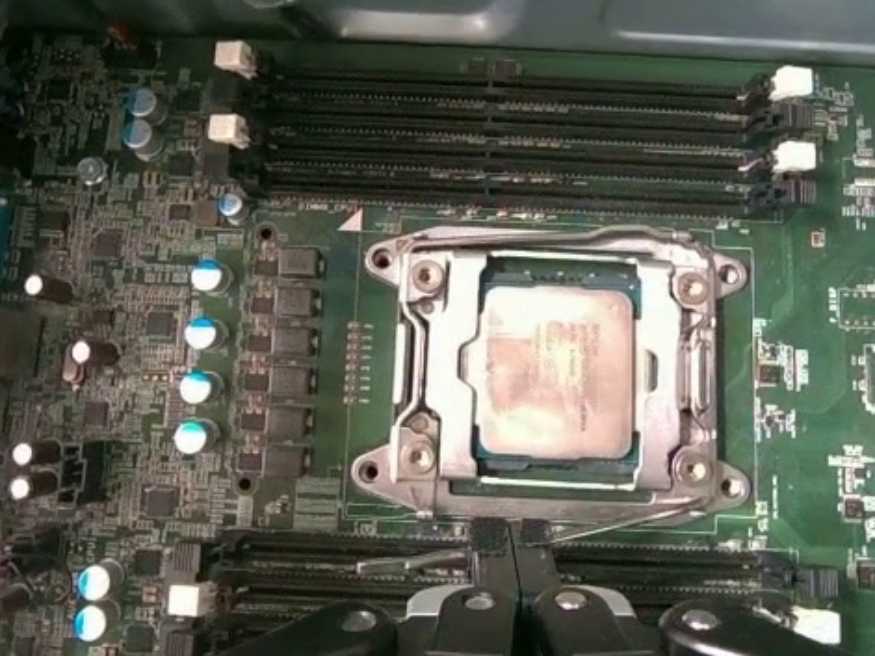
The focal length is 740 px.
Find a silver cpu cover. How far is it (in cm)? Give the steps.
Pixel: (554, 370)
Edge pixels: (394, 374), (716, 374)
Size in the image = 716 - 394 = 322 px
Real size ≈ 8.3 cm
Depth = focal length * real size / size in the image = 740 * 8.3 / 322 = 19.1 cm
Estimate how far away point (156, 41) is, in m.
0.209
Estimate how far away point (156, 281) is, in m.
0.198
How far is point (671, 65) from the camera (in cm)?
20.9
